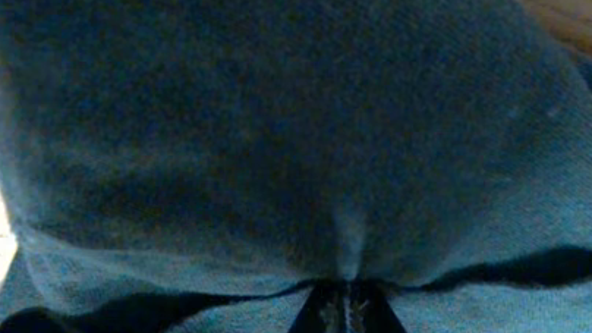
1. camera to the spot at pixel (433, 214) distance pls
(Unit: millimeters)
It's about 88 mm away.
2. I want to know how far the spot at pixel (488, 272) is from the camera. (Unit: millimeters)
Depth: 95 mm.
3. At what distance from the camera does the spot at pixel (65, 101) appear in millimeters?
Roughly 86 mm from the viewpoint.
